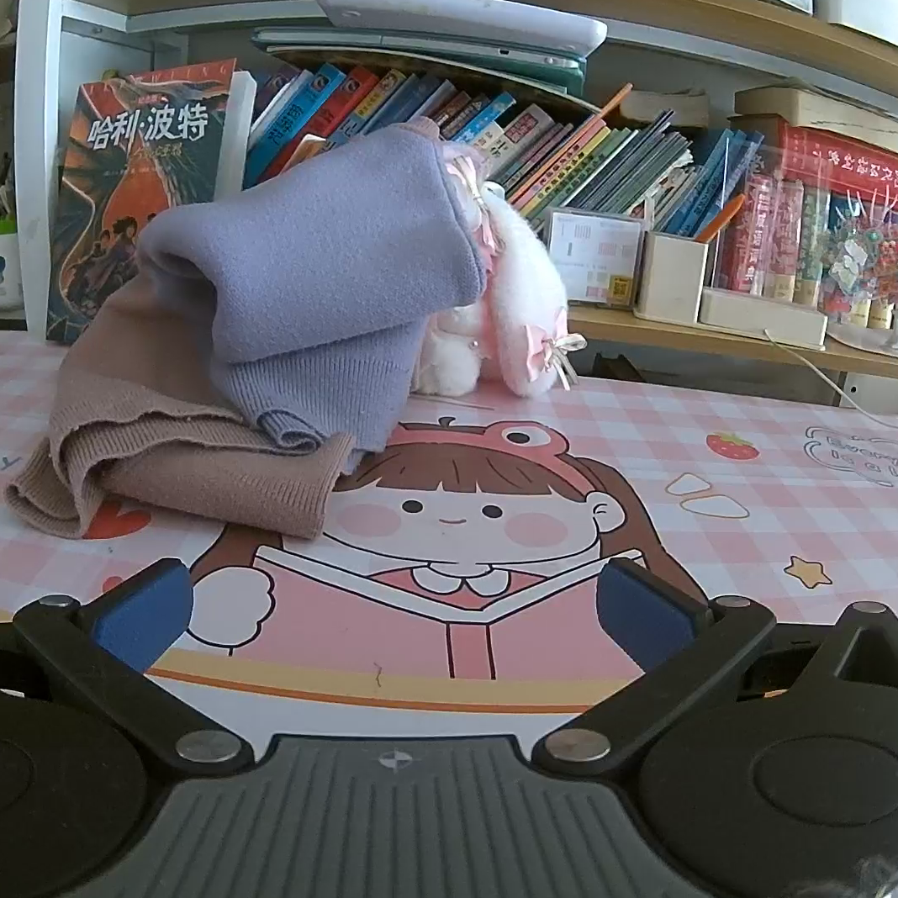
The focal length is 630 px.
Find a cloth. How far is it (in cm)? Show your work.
Position in the image: (311, 280)
Endpoints: (209, 354), (477, 252)
Size in pixels = sqrt((477 - 209)**2 + (354 - 252)**2) = 287 px
Real size ~ 13.8 cm
Depth = focal length * real size / size in pixels = 630 * 13.8 / 287 = 30.3 cm
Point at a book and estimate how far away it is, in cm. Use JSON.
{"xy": [148, 136], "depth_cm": 43.4}
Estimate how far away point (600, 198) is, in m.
0.508
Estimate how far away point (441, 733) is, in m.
0.169
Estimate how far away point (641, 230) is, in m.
0.494
